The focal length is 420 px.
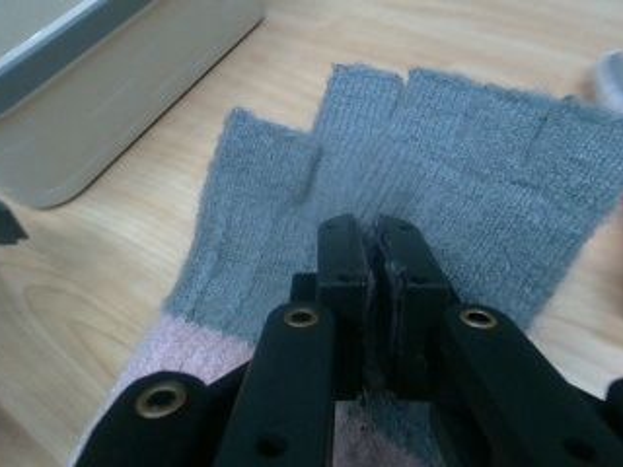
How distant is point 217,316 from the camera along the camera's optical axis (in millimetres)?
137

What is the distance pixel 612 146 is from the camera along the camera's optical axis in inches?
3.99

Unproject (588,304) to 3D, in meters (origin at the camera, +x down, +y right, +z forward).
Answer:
(0.035, 0.136, 0.202)

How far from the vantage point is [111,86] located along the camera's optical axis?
0.254 metres

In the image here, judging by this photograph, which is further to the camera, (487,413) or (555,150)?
(555,150)

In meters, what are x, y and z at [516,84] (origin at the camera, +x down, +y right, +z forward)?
(-0.104, 0.143, 0.289)

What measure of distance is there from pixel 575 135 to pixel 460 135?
2.9 centimetres

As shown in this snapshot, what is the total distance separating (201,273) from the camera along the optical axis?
14.8 cm

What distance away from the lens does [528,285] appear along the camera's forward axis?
11.2 centimetres

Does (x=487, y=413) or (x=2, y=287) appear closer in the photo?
(x=487, y=413)

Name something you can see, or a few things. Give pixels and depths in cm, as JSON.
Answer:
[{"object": "grey-rimmed tub", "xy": [57, 59], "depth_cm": 21.5}, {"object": "knit glove", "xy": [456, 158], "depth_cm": 12.1}]

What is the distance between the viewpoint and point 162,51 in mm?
274

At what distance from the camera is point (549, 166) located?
10.8cm

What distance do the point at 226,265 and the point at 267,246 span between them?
16 millimetres

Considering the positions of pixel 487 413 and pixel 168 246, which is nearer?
pixel 487 413

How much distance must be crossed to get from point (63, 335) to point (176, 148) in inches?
5.22

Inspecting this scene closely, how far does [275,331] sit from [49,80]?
0.712 feet

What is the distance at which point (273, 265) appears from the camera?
141mm
